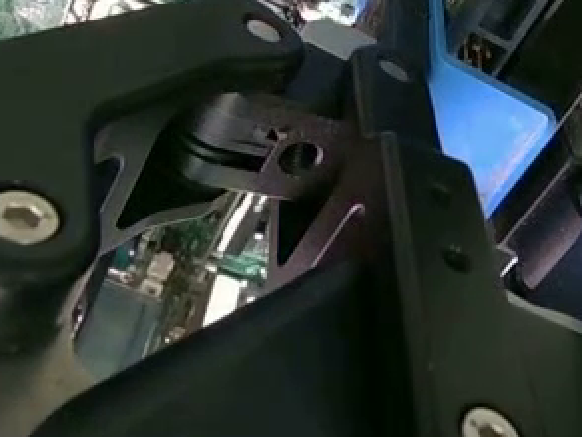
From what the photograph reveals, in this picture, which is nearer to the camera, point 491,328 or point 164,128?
point 491,328

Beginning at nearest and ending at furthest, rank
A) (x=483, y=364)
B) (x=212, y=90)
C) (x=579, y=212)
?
(x=483, y=364)
(x=212, y=90)
(x=579, y=212)

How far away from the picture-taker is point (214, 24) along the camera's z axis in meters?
0.10

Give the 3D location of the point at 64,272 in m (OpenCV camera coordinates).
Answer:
(-0.018, 0.004, 0.070)

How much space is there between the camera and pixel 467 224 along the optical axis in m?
0.09

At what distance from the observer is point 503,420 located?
0.07 metres

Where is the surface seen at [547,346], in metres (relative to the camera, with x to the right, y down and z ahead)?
(0.028, 0.014, 0.086)

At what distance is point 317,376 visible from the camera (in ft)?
0.24

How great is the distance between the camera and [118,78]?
8.9 centimetres

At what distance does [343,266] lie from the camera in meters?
0.09

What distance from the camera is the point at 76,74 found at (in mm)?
87

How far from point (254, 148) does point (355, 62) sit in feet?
0.07

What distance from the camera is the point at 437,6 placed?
13.9 centimetres

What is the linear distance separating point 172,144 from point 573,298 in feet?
0.20

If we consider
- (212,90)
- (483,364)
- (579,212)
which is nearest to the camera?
(483,364)

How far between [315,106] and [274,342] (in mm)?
48

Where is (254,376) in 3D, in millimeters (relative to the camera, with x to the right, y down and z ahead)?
(-3, 13, 71)

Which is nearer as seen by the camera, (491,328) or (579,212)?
(491,328)

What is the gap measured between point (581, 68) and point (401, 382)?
8.2 cm

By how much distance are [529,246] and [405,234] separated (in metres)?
0.05

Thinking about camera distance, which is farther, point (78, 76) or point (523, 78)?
point (523, 78)

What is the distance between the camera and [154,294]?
1.558 feet
